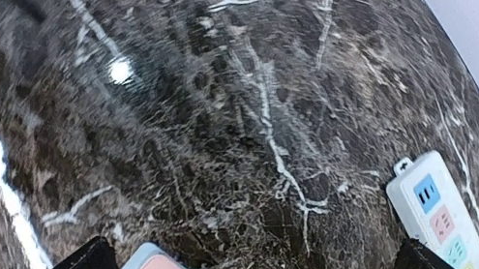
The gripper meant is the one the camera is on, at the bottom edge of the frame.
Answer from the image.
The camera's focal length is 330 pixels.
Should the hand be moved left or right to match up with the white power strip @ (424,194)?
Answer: right
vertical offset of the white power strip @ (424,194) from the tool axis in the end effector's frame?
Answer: down 144 millimeters
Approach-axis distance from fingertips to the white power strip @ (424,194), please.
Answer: 174 millimeters
